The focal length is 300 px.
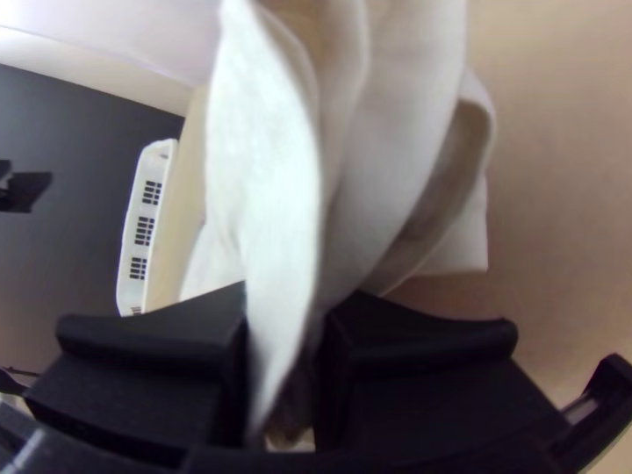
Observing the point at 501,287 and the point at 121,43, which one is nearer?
the point at 501,287

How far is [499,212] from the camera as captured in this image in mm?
158

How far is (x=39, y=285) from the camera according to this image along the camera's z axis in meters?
0.949

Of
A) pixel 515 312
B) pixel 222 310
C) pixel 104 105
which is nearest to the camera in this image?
pixel 222 310

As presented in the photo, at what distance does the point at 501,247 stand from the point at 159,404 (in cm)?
18.0

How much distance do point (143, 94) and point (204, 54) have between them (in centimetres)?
61.5

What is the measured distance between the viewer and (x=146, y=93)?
40.65 inches

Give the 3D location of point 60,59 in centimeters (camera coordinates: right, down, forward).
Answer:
(-93.2, -62.4, 65.1)

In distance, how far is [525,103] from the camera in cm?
14.5

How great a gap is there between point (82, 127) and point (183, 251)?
3.667ft

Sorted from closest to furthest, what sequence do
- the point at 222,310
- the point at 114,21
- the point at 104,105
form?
the point at 222,310 < the point at 114,21 < the point at 104,105

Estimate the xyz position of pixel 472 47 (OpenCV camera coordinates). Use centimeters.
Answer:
(12.2, -13.6, 17.1)

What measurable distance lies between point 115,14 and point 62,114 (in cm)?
84.4

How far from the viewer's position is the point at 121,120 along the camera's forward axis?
44.87 inches

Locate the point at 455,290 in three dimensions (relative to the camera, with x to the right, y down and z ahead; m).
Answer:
(0.087, 0.036, 0.174)

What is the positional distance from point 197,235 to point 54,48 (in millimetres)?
926

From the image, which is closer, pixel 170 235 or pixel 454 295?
pixel 454 295

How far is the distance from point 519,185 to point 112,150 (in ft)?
4.930

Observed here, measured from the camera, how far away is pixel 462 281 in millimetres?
172

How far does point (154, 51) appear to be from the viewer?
0.635m

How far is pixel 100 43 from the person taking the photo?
1.874ft

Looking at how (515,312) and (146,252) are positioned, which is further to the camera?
(146,252)

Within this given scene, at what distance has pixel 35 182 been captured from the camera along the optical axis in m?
0.219
